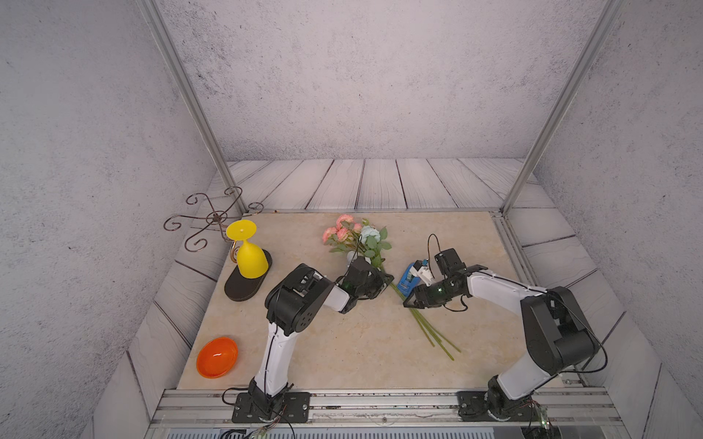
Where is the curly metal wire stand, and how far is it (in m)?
(219, 217), 0.783 m
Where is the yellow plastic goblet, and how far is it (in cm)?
(252, 262), 78.1 cm
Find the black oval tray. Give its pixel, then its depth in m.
(230, 281), 0.992 m
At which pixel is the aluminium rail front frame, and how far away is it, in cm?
(334, 414), 73.8 cm
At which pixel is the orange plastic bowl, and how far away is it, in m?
(218, 357), 0.815 m
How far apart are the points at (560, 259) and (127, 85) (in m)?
1.338
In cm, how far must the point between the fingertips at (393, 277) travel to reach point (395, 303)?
9.2
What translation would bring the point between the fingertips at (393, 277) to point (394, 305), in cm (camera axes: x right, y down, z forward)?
-0.3, 8.5, -4.8
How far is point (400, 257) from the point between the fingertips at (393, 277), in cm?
11.4
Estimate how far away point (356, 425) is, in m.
0.720
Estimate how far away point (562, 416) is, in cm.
73.8
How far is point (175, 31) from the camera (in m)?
0.762
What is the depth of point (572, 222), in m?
0.890
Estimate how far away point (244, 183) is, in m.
1.162
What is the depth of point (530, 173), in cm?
109.2
